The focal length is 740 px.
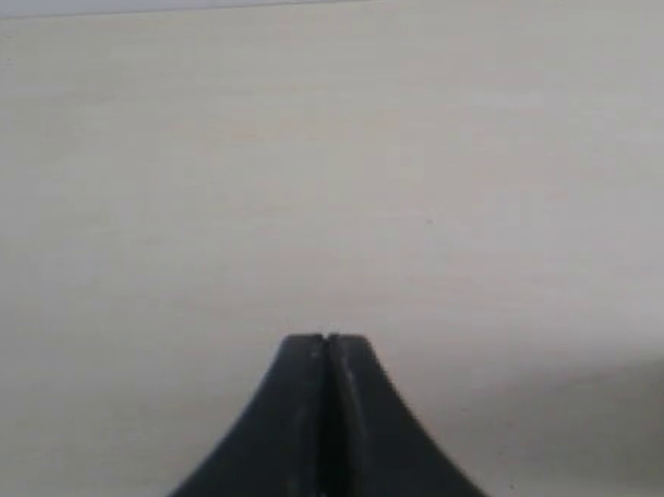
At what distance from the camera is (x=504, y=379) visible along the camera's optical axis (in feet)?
1.407

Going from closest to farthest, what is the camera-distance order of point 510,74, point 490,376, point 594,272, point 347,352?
point 347,352
point 490,376
point 594,272
point 510,74

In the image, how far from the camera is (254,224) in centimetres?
49.3

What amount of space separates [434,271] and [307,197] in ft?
0.333

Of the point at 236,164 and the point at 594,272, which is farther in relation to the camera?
the point at 236,164

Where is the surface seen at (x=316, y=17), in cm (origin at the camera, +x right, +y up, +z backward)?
(-1.3, 19.4, -60.9)

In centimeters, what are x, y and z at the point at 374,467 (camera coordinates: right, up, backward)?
(0.5, -2.3, -8.1)

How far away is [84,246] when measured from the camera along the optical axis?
1.596 feet

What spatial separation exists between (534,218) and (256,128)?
0.208 metres

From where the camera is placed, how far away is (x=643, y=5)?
0.604 metres

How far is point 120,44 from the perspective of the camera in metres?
0.596

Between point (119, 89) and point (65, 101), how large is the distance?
4.1 cm

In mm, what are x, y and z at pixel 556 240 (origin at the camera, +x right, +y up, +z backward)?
(144, 5, -479)

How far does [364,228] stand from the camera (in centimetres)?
48.9

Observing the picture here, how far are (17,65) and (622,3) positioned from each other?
0.496 meters

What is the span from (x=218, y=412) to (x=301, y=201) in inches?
6.01

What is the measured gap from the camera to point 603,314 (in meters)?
0.450

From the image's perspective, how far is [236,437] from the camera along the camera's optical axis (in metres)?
0.086

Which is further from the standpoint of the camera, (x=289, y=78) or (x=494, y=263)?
(x=289, y=78)

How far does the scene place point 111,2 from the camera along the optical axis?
1.992 feet

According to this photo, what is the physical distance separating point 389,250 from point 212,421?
0.152 metres

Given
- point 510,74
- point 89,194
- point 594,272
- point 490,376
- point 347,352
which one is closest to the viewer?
point 347,352

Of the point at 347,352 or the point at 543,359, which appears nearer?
the point at 347,352
